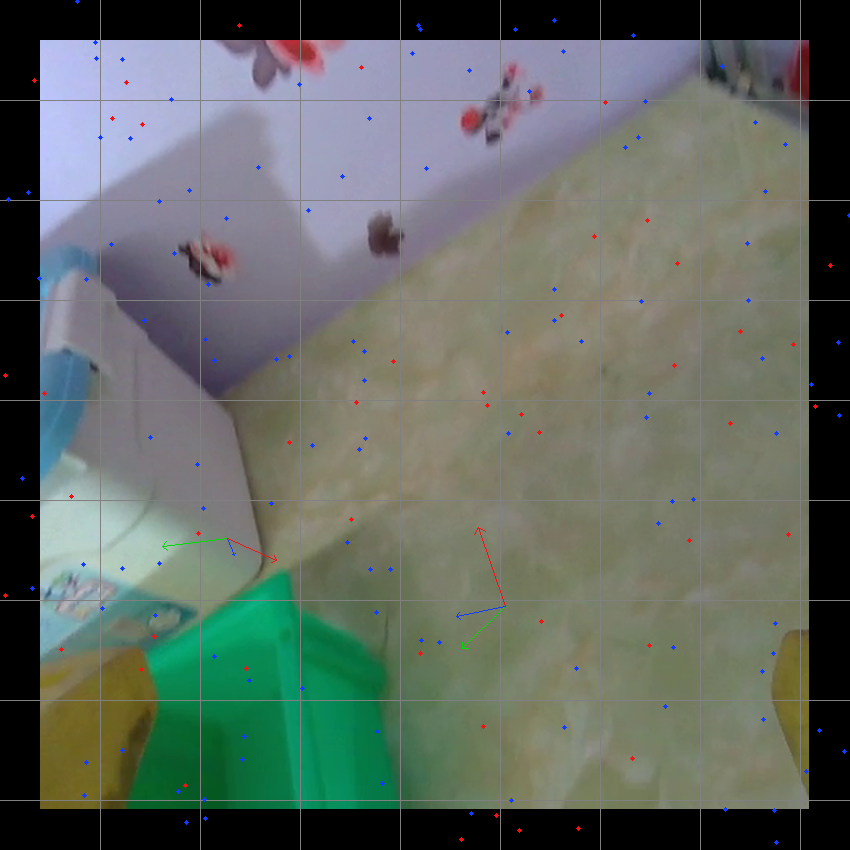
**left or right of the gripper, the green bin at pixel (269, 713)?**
Left

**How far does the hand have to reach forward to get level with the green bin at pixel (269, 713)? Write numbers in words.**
Eighteen centimetres

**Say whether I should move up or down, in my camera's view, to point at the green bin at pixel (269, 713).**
Down

